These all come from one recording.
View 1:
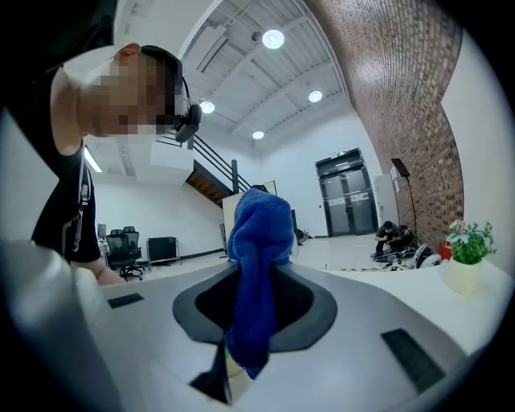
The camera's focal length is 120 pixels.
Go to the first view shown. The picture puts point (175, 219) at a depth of 353 centimeters.
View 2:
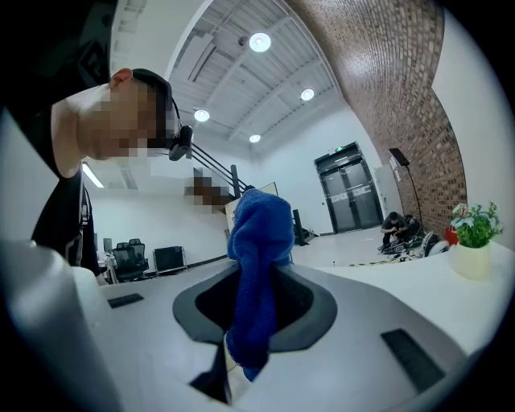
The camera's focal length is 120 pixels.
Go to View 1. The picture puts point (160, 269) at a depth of 232 centimeters.
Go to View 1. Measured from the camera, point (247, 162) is 631 centimeters away.
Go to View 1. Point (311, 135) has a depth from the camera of 483 centimeters.
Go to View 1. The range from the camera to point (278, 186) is 590 centimeters.
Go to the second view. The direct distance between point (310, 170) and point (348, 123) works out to 255 centimeters.
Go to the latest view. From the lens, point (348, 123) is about 359 centimeters away.
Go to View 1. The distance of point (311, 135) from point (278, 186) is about 286 centimeters.
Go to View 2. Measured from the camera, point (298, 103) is 455 centimeters away.
